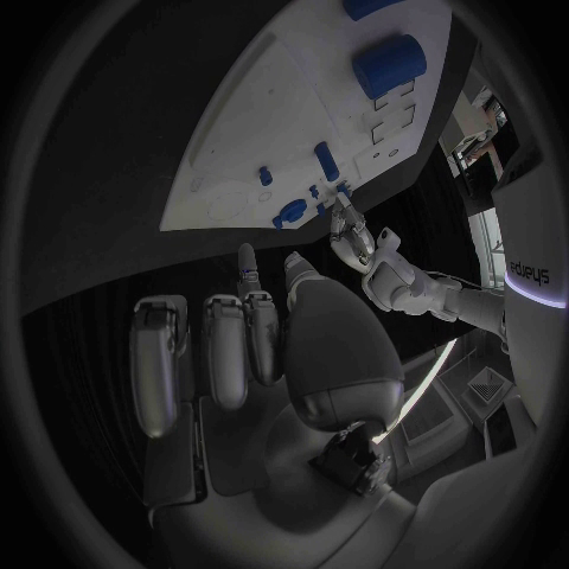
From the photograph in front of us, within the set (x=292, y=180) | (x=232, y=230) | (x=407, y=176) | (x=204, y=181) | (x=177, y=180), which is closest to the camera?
(x=177, y=180)

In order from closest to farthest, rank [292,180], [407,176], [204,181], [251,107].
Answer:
[251,107] < [204,181] < [292,180] < [407,176]

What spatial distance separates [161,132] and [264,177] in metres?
0.108

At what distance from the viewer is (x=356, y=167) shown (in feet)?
0.832

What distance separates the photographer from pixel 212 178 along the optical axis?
6.04 inches

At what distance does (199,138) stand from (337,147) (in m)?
0.160

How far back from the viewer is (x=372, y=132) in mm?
141

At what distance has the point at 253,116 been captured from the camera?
0.315ft

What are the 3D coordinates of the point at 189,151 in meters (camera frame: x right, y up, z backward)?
(-0.082, 0.095, -0.108)

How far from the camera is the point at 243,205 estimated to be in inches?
9.32

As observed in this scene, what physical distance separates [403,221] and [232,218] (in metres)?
1.609

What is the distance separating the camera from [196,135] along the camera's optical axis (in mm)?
99

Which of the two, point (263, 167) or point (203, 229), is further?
point (203, 229)

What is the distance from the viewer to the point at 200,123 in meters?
0.093

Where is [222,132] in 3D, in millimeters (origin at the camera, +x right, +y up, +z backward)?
(-45, 95, -97)

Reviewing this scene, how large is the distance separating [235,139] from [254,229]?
9.68 inches

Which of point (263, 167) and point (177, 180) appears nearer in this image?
point (177, 180)

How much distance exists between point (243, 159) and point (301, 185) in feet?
0.480

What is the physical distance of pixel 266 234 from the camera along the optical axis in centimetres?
42.2

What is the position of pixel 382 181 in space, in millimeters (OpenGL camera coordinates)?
(303, 245, -379)

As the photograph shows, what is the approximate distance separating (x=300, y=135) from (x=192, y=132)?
103 mm

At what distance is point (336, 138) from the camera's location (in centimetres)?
15.0

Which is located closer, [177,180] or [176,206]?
[177,180]
